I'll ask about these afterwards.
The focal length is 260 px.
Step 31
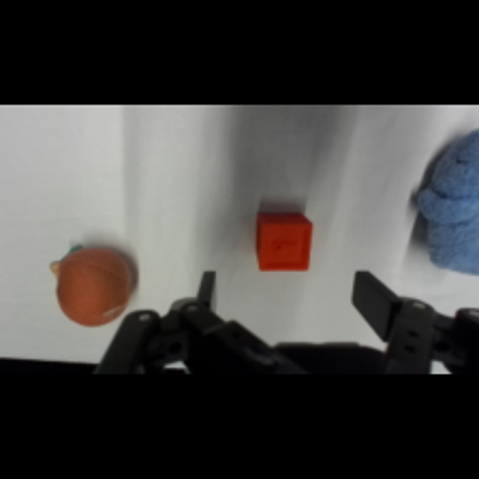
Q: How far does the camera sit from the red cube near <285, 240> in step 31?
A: That's 285 mm.
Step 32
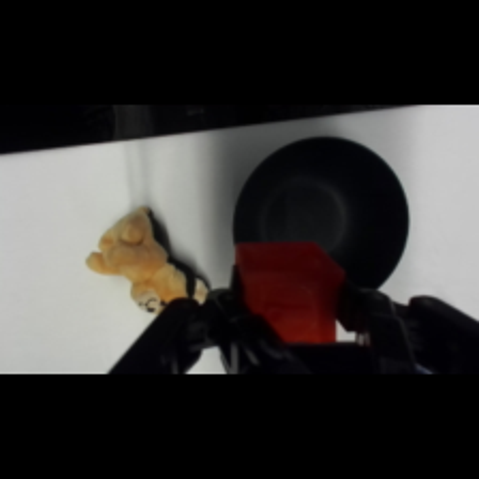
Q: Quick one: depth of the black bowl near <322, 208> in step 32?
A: Approximately 314 mm.
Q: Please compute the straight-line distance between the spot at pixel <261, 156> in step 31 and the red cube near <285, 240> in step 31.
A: I get 104 mm.
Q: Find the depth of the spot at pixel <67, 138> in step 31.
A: 297 mm from the camera.
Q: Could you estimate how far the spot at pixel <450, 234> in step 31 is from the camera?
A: The spot at pixel <450, 234> in step 31 sits about 276 mm away.
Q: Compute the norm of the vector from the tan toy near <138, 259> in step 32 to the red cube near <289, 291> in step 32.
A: Around 187 mm, point to point.
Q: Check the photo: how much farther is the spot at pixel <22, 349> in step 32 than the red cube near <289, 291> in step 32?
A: The spot at pixel <22, 349> in step 32 sits 220 mm further back.
